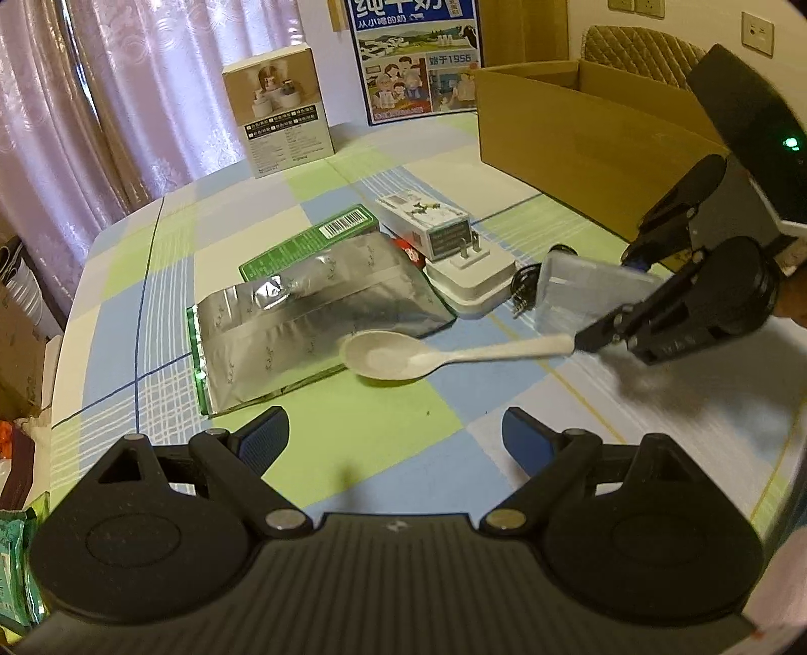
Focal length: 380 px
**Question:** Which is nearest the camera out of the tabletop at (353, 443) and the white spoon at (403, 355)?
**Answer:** tabletop

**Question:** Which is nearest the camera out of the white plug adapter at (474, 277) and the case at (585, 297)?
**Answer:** case

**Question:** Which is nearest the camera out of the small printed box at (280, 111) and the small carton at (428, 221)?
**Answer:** small carton

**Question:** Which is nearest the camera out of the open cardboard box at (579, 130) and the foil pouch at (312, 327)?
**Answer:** foil pouch

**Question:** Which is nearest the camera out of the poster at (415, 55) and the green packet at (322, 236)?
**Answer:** green packet

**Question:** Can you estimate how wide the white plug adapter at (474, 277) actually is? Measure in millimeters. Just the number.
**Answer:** 62

